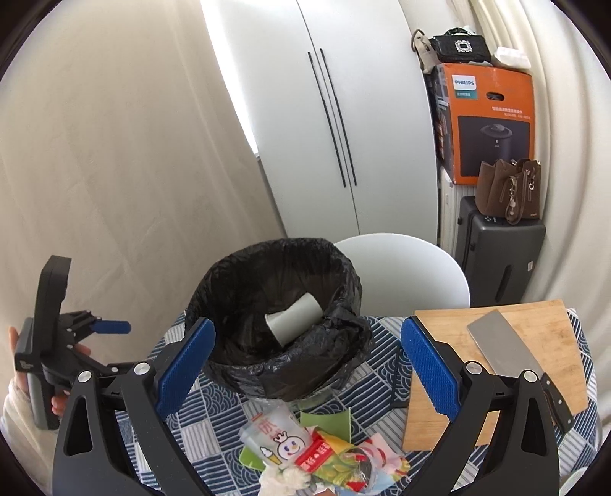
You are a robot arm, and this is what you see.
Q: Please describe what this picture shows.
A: A gripper with blue pads faces a table on which items are laid out, with another gripper held by a person at the left and storage furniture and luggage in the background.
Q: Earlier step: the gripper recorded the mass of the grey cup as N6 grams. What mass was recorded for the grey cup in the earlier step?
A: The recorded mass of the grey cup was N6 grams.
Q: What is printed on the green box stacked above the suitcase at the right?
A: The box is orange; it reads "PHILIPS".
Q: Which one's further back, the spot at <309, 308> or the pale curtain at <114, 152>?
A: The pale curtain at <114, 152>
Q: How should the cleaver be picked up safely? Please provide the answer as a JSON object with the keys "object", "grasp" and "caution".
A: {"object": "cleaver", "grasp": "Hold it firmly by the black handle.", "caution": "Keep the blade's edge away from people and from the other hand."}
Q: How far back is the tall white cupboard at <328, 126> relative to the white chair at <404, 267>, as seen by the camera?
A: Approximately 60.8 centimeters
